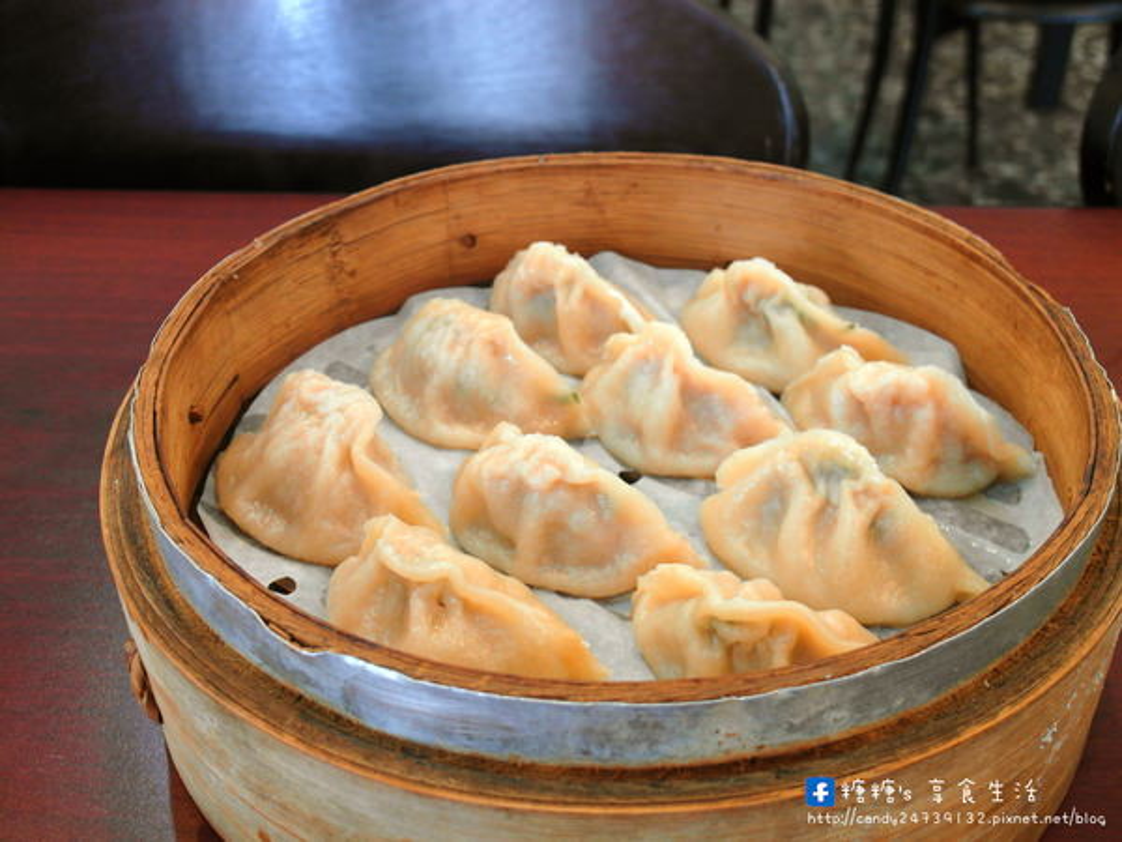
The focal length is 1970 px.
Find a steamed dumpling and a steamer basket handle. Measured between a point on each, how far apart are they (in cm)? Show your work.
Steamed dumpling: at (833, 532), depth: about 50.2 cm
Steamer basket handle: at (141, 683), depth: about 46.7 cm
Gap in the image plane: about 17.2 cm
Depth gap = 50.2 - 46.7 = 3.5 cm
Distance = sqrt(gap in the image plane^2 + depth gap^2) = sqrt(17.2^2 + 3.5^2) = 17.6 cm
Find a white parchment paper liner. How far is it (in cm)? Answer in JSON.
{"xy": [603, 620], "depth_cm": 49.2}
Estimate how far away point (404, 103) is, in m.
0.722
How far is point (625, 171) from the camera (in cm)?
58.4
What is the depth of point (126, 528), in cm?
46.3
